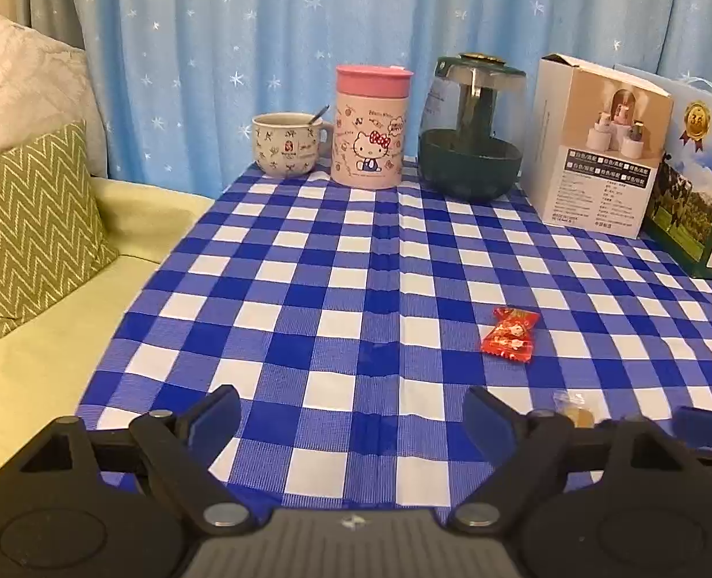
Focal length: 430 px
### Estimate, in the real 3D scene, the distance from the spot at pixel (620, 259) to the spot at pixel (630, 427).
Approximately 14.9 in.

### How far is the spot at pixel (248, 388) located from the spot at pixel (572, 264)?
Approximately 12.2 in.

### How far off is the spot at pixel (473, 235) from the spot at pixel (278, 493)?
Approximately 12.0 in.

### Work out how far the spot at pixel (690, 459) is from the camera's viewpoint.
Approximately 2.5 in.

